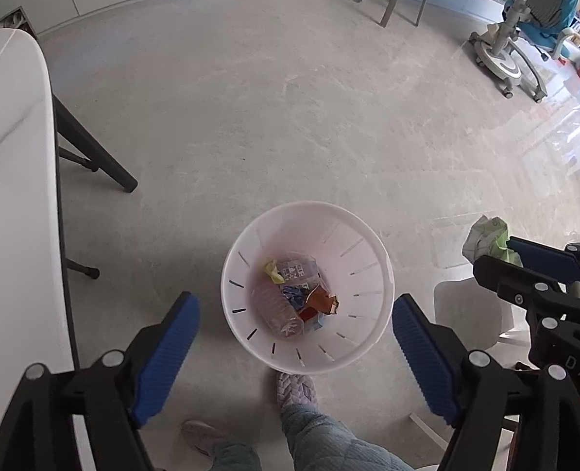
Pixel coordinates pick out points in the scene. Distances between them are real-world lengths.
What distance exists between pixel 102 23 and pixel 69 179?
3.715 ft

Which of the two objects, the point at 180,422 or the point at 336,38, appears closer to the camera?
the point at 180,422

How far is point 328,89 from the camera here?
3.829ft

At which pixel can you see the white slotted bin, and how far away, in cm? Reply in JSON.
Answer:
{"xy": [367, 249], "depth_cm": 46.4}

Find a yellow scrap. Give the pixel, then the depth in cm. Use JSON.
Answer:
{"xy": [272, 270], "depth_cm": 60.7}

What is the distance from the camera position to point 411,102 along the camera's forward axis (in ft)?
3.945

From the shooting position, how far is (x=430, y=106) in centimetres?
121.3

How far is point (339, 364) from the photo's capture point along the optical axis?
392 millimetres

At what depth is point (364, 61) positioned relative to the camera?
1.246 metres

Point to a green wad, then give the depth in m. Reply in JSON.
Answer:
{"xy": [486, 236], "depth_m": 0.135}

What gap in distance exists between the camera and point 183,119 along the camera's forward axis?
3.486ft

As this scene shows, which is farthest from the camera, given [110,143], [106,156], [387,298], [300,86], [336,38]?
[336,38]

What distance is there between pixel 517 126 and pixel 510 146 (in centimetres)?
23.3

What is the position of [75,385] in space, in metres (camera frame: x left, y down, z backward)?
(0.069, 0.049, -0.068)

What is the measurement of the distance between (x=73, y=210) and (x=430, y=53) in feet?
6.322

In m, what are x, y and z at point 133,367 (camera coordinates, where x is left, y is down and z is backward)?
(0.051, 0.043, -0.081)

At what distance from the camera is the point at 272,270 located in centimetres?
60.7

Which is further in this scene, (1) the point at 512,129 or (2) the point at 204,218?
(1) the point at 512,129

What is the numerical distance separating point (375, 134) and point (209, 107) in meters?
0.678

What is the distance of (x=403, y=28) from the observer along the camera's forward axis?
137.5 centimetres
